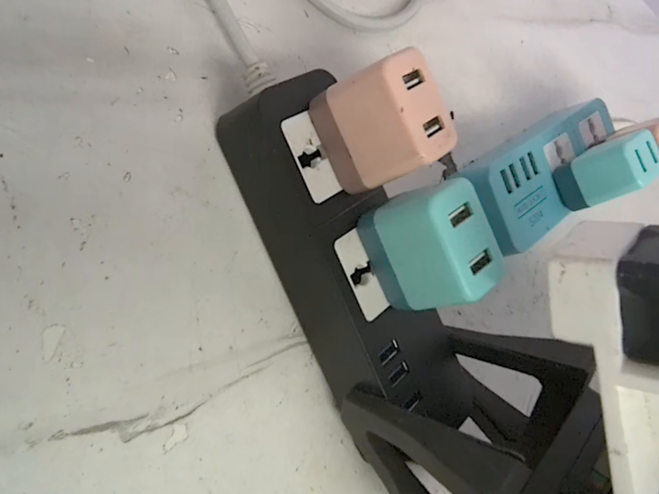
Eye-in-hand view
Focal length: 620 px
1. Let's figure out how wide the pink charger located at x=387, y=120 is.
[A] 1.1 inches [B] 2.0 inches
B
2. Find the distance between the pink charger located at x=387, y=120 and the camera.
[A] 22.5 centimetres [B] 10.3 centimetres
A
